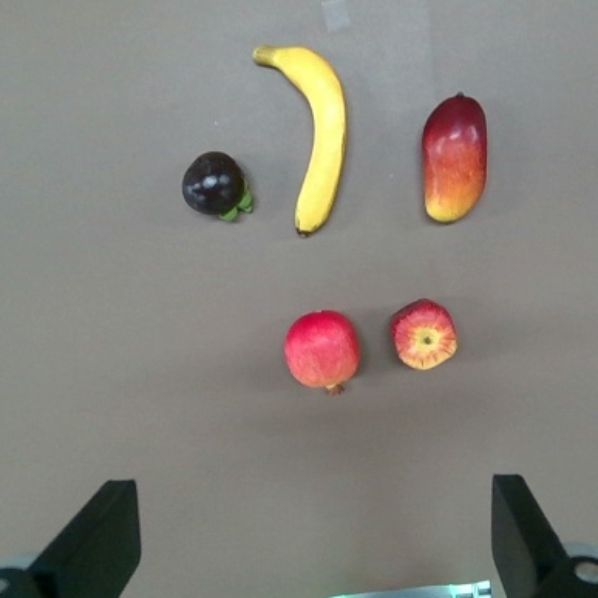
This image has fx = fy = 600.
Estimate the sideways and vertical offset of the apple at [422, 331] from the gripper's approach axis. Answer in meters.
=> 0.073 to the right; 0.039 down
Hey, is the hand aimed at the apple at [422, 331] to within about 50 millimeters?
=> No.
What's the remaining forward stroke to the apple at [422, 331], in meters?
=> 0.415
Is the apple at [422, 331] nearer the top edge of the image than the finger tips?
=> Yes.
